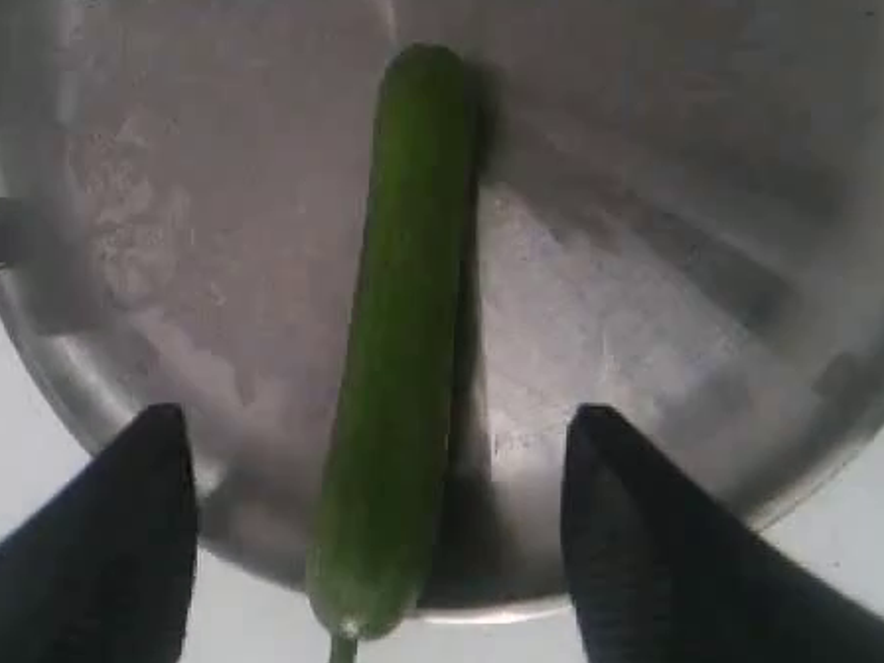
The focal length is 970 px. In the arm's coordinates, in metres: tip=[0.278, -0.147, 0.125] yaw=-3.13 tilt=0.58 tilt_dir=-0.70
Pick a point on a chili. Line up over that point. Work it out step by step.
Chili: at (397, 358)
Going straight down, the gripper lands at: (584, 364)
Error right in the image ≈ -0.034 m
Error up in the image ≈ 0.002 m
Image right, in the arm's axes = (cos(yaw), sin(yaw)) = (cos(-3.13), sin(-3.13)) = (-1.000, -0.012)
Image up, in the arm's axes = (-sin(yaw), cos(yaw)) = (0.012, -1.000)
Move = error right * image right + error up * image up = -0.034 * (-1.000, -0.012) + 0.002 * (0.012, -1.000) = (0.034, -0.002) m
Goal = tip + move = (0.278, -0.147) + (0.034, -0.002) = (0.312, -0.149) m
Length of the move = sqrt(0.034^2 + (-0.002)^2) = 0.034 m
Lined up already (within 0.02 m)? 0.034 >= 0.02, so no
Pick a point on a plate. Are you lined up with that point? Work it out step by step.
Plate: at (133, 182)
Going straight down, the gripper lands at: (584, 364)
Error right in the image ≈ -0.122 m
Error up in the image ≈ 0.042 m
Image right, in the arm's axes = (cos(yaw), sin(yaw)) = (cos(-3.13), sin(-3.13)) = (-1.000, -0.012)
Image up, in the arm's axes = (-sin(yaw), cos(yaw)) = (0.012, -1.000)
Move = error right * image right + error up * image up = -0.122 * (-1.000, -0.012) + 0.042 * (0.012, -1.000) = (0.123, -0.041) m
Goal = tip + move = (0.278, -0.147) + (0.123, -0.041) = (0.401, -0.188) m
Length of the move = sqrt(0.123^2 + (-0.041)^2) = 0.130 m
Lined up (within 0.02 m)? 0.130 >= 0.02, so no
